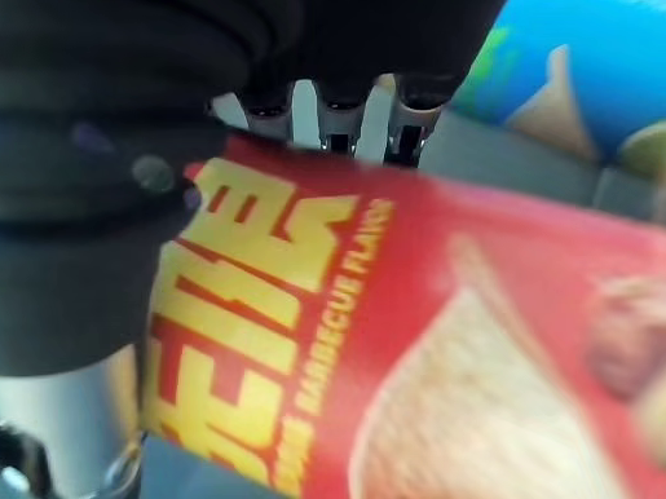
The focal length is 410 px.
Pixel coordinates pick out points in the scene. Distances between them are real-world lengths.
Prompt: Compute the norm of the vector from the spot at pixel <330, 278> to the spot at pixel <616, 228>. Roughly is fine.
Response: 6 cm

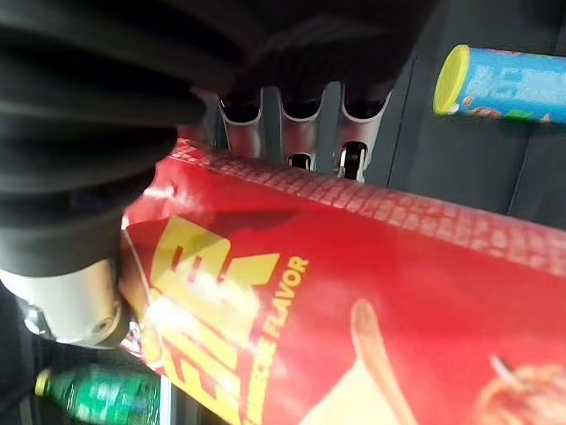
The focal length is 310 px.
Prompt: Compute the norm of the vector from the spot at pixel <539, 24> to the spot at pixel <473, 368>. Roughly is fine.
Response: 60 cm

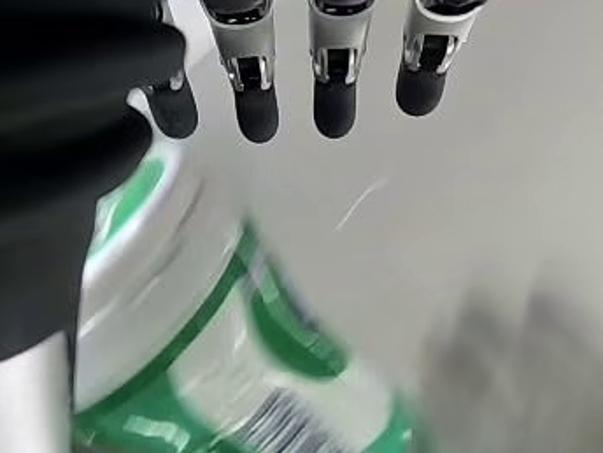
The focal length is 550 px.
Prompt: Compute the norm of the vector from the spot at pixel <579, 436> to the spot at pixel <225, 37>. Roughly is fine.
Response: 12 cm

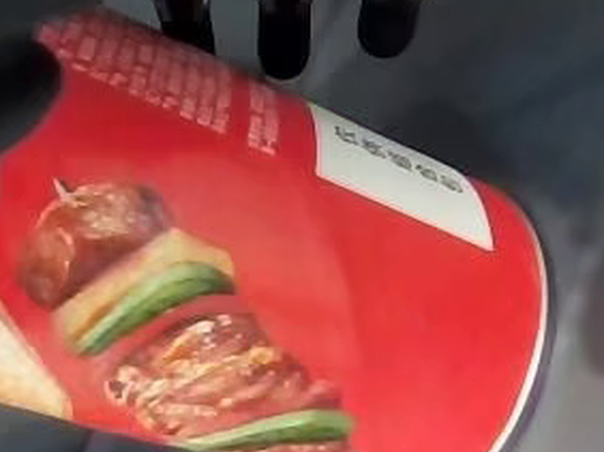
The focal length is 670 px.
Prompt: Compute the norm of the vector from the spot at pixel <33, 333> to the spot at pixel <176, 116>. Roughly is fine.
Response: 4 cm

